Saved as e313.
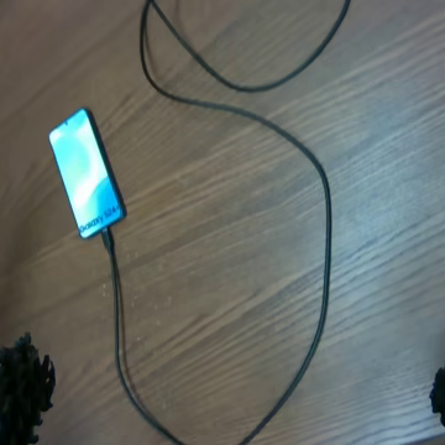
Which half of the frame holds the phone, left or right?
Left.
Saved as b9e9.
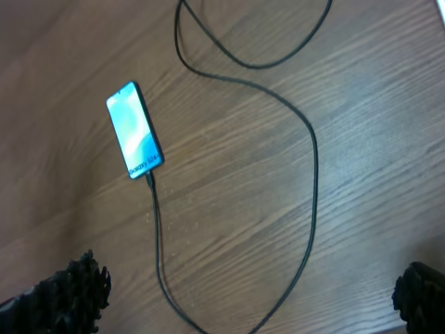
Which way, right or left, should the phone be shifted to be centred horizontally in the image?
Right.
